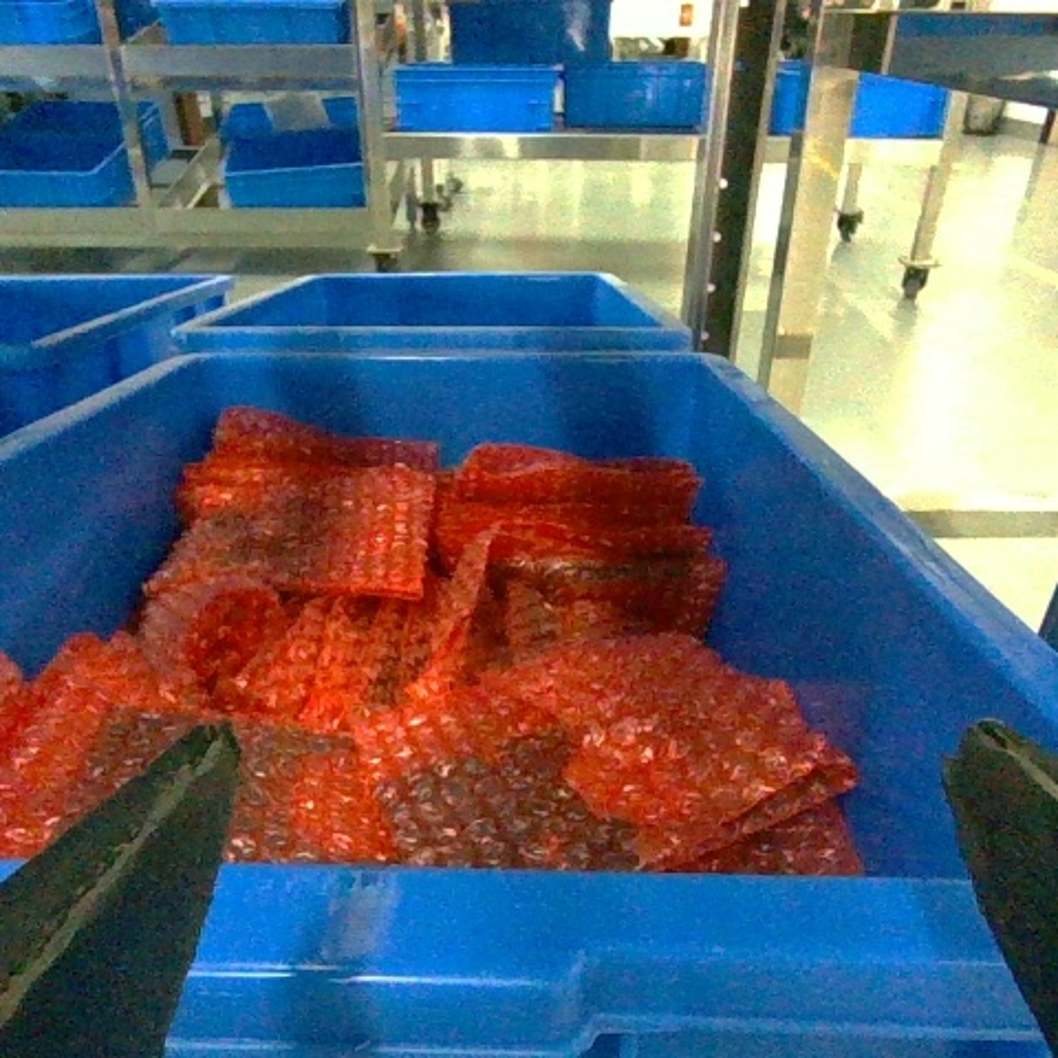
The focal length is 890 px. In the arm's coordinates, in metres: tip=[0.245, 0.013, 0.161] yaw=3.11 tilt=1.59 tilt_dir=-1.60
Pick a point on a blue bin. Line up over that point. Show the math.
Blue bin: pixel (512, 948)
Going straight down, the gripper lands at: (571, 990)
Gap right in the image ≈ -0.009 m
Gap up in the image ≈ 0.006 m
Image right, in the arm's axes = (cos(yaw), sin(yaw)) = (cos(3.11), sin(3.11)) = (-1.000, 0.032)
Image up, in the arm's axes = (-sin(yaw), cos(yaw)) = (-0.032, -1.000)
Move = gap right × image right + gap up × image up = -0.009 × (-1.000, 0.032) + 0.006 × (-0.032, -1.000) = (0.009, -0.006) m
Goal = tip + move = (0.245, 0.013) + (0.009, -0.006) = (0.254, 0.007) m
Distance to move = √(0.009² + (-0.006)²) = 0.011 m
Lined up already (within 0.02 m)? 0.011 < 0.02, so yes
